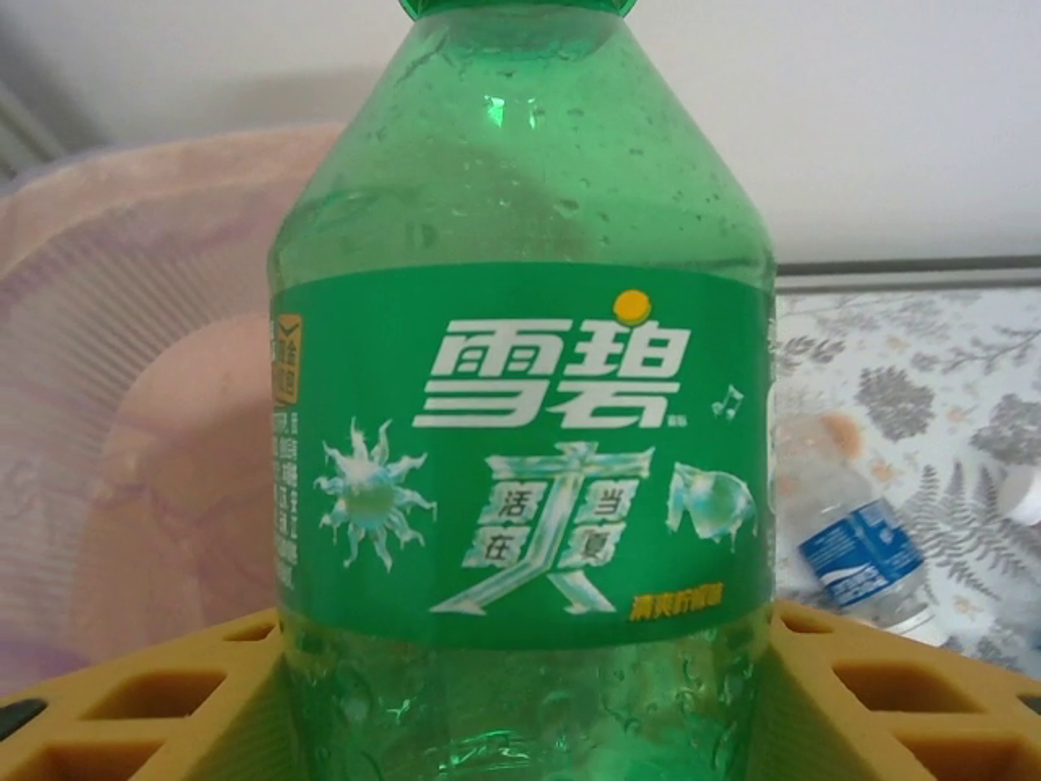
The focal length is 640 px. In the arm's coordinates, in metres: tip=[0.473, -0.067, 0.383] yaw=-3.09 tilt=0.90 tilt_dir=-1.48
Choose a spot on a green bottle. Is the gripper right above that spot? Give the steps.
Green bottle: at (521, 458)
Where the gripper would land: (526, 629)
Gap right in the picture ≈ 0.003 m
Gap up in the picture ≈ 0.011 m
Picture right, in the arm's axes = (cos(yaw), sin(yaw)) = (cos(-3.09), sin(-3.09)) = (-0.999, -0.052)
Picture up, in the arm's axes = (-sin(yaw), cos(yaw)) = (0.052, -0.999)
Move = gap right × picture right + gap up × picture up = 0.003 × (-0.999, -0.052) + 0.011 × (0.052, -0.999) = (-0.002, -0.011) m
Goal = tip + move = (0.473, -0.067) + (-0.002, -0.011) = (0.471, -0.078) m
Length of the move = √((-0.002)² + (-0.011)²) = 0.011 m
Lined up (within 0.02 m)? 0.011 < 0.02, so yes
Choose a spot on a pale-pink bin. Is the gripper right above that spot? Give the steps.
Pale-pink bin: at (132, 423)
Where the gripper would land: (526, 629)
Gap right in the picture ≈ -0.186 m
Gap up in the picture ≈ 0.105 m
Picture right, in the arm's axes = (cos(yaw), sin(yaw)) = (cos(-3.09), sin(-3.09)) = (-0.999, -0.052)
Picture up, in the arm's axes = (-sin(yaw), cos(yaw)) = (0.052, -0.999)
Move = gap right × picture right + gap up × picture up = -0.186 × (-0.999, -0.052) + 0.105 × (0.052, -0.999) = (0.191, -0.095) m
Goal = tip + move = (0.473, -0.067) + (0.191, -0.095) = (0.664, -0.162) m
Length of the move = √(0.191² + (-0.095)²) = 0.213 m
Lined up (within 0.02 m)? 0.213 ≥ 0.02, so no
